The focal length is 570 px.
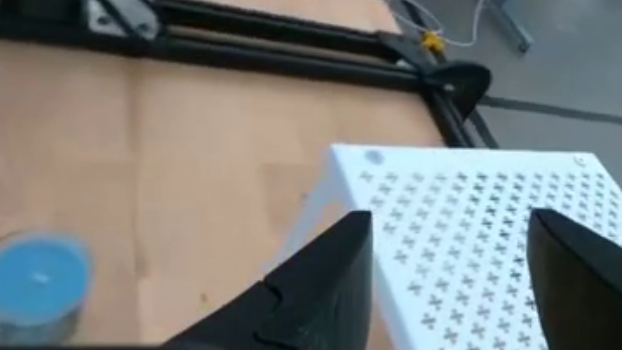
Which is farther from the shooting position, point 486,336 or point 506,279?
point 506,279

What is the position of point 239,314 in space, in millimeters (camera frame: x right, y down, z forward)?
(-8, 16, 68)

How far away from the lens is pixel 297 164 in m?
0.463

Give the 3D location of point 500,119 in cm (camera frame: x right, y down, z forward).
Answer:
(79.4, -23.1, 225.6)

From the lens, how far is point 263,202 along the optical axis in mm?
425

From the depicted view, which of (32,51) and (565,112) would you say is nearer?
(32,51)

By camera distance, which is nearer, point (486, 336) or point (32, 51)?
point (486, 336)

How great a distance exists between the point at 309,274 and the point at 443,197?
8.62 inches

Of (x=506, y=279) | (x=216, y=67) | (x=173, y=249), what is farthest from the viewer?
(x=216, y=67)

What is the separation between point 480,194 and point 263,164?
199 mm

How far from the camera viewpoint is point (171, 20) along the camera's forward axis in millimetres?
509

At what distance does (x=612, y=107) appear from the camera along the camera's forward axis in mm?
2715

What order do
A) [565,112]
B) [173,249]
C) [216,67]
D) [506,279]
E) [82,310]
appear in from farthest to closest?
1. [565,112]
2. [216,67]
3. [173,249]
4. [82,310]
5. [506,279]

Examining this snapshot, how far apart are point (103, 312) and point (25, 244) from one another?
58mm

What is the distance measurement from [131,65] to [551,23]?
10.623 feet

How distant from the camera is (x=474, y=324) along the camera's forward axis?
238 millimetres

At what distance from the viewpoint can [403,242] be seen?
25.6cm

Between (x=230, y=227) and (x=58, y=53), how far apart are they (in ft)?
0.640

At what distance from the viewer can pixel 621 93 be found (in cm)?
286.8

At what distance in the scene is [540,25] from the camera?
3092 millimetres

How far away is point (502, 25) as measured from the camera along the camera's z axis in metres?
2.866

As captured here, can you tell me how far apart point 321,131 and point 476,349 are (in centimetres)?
29.8

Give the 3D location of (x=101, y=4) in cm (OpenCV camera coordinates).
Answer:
(-16.1, -13.4, 45.7)
